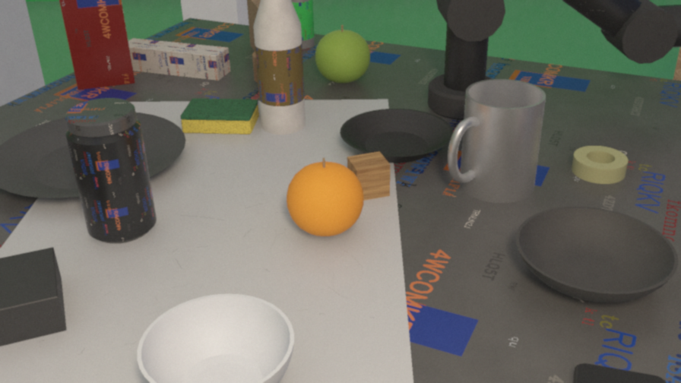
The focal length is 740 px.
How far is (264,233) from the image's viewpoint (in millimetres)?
767

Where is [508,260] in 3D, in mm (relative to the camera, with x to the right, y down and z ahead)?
(163, 67, 718)

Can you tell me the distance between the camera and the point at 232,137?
3.179 ft

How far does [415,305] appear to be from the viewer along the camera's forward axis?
26.00 inches

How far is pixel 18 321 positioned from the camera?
2.026 ft

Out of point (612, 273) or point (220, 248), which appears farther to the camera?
point (220, 248)

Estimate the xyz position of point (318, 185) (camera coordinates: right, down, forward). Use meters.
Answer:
(-0.022, -0.006, 0.719)

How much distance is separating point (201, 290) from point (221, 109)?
1.198ft

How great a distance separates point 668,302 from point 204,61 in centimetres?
76.0

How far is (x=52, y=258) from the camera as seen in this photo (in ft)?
2.19

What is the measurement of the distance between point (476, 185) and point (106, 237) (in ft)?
1.30

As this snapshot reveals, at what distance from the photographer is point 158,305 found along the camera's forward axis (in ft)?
2.19

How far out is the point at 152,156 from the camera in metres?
0.91

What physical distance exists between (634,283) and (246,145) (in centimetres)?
49.7

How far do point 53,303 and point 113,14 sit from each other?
23.46 inches

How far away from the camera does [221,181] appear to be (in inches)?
34.13

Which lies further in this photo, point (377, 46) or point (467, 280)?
point (377, 46)

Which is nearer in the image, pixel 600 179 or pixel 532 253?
pixel 532 253

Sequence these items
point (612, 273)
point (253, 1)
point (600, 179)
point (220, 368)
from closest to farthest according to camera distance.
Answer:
point (220, 368) → point (612, 273) → point (600, 179) → point (253, 1)

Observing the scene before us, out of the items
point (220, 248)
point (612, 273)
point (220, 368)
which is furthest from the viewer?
point (220, 248)

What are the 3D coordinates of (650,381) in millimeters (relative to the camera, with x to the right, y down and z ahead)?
(237, 145, 563)

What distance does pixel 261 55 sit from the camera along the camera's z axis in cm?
92.9

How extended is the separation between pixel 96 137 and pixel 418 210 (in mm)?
340
